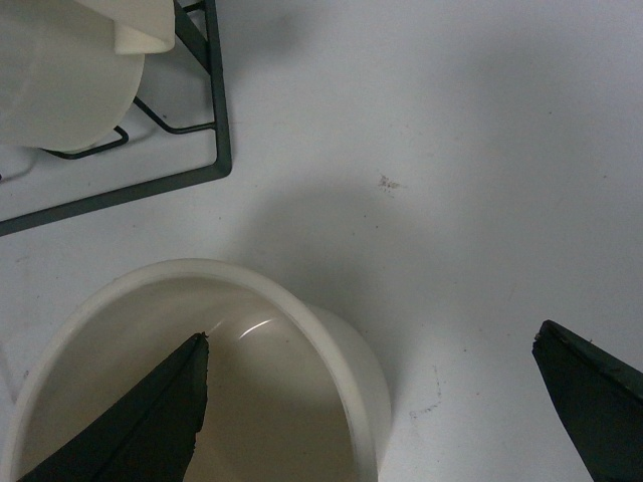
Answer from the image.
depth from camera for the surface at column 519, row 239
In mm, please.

About 167 millimeters

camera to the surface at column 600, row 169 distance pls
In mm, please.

About 166 millimeters

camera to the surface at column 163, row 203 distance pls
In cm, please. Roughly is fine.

About 21 centimeters

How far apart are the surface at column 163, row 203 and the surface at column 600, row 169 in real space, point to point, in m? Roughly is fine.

About 0.21 meters

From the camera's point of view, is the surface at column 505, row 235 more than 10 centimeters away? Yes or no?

Yes

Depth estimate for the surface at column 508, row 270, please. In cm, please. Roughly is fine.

About 17 centimeters

